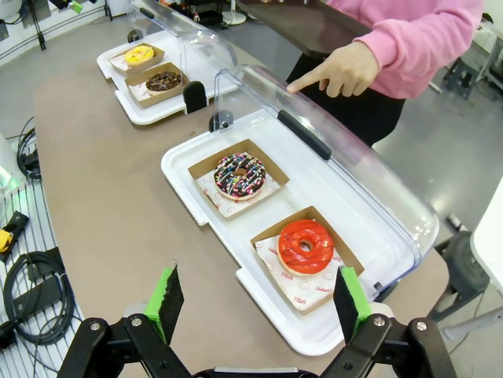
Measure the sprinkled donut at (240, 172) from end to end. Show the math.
Actual span ≈ 8.7 cm
Endpoints: (218, 165), (261, 187)
Apparent span = √((261 - 218)² + (187 - 165)²) = 48 px
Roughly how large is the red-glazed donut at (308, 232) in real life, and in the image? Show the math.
Actual span ≈ 8.9 cm
Endpoints: (278, 247), (333, 247)
Apparent span = 333 - 278 = 55 px
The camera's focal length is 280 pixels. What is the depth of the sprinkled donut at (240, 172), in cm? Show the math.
Distance = focal length · actual span / apparent span = 280 · 8.7 / 48 = 50.8 cm
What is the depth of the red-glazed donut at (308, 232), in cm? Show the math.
Distance = focal length · actual span / apparent span = 280 · 8.9 / 55 = 45.3 cm
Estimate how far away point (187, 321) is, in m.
0.397
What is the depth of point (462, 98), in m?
2.606
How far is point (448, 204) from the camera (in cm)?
174.0
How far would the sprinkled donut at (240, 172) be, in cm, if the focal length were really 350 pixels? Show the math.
Distance = focal length · actual span / apparent span = 350 · 8.7 / 48 = 63.4 cm
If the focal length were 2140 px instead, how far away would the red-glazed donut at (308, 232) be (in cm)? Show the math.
Distance = focal length · actual span / apparent span = 2140 · 8.9 / 55 = 346.3 cm
